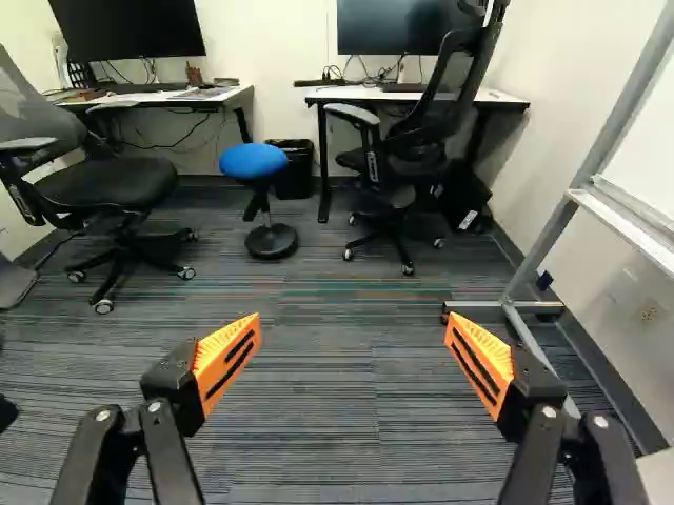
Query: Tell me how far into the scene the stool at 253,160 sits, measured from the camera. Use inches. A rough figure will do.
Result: Roughly 45 in
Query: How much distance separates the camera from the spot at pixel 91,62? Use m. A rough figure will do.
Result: Roughly 1.64 m
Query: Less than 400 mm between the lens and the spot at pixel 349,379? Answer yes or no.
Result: No
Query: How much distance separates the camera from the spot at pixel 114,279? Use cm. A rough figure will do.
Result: Roughly 128 cm
